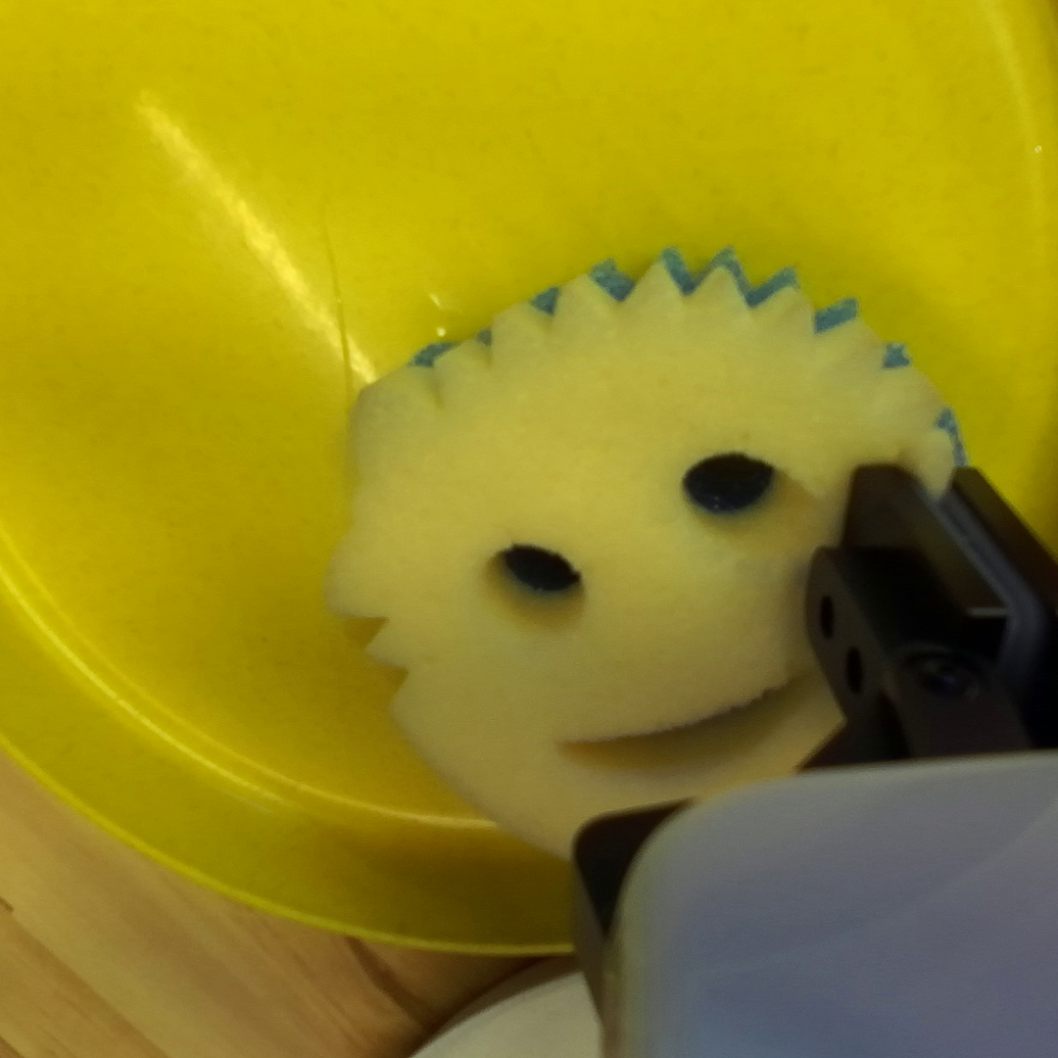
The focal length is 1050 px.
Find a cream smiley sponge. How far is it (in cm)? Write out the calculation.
Location: (610, 450)
Edge pixels: (393, 664), (939, 398)
Size in pixels = √((939 - 393)² + (664 - 398)²) = 607 px
True size ≈ 9.4 cm
Depth = focal length × true size / size in pixels = 1050 × 9.4 / 607 = 16.3 cm
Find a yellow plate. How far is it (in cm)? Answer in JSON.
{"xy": [127, 215], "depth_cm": 19.9}
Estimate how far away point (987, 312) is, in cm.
18.0
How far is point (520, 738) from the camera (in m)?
0.178
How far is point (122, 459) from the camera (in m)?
0.216
